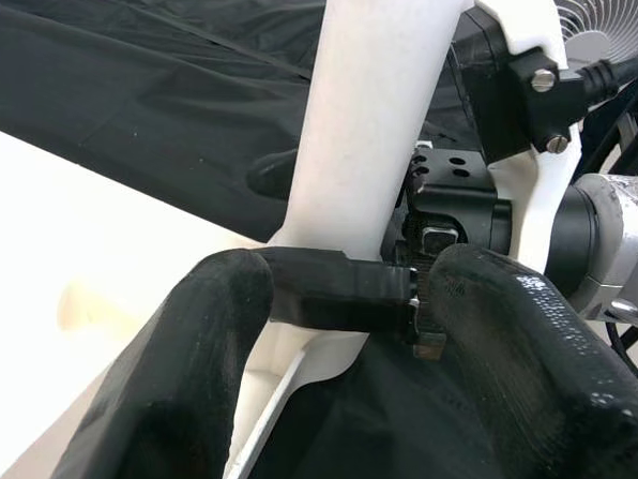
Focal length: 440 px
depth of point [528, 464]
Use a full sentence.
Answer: Looking through the camera, point [528, 464] is about 64 mm away.
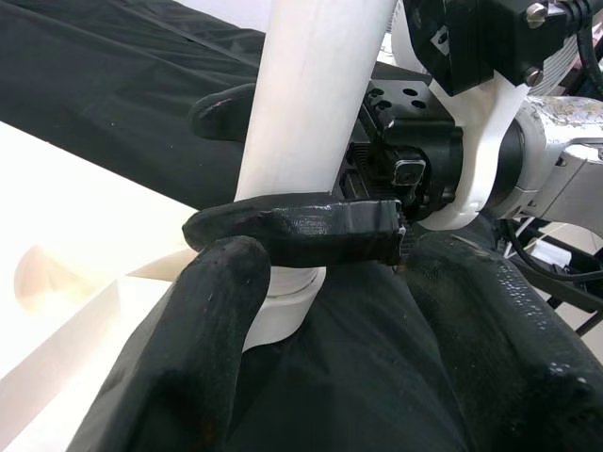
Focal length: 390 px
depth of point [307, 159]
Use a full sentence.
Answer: Looking through the camera, point [307, 159] is about 123 mm away.
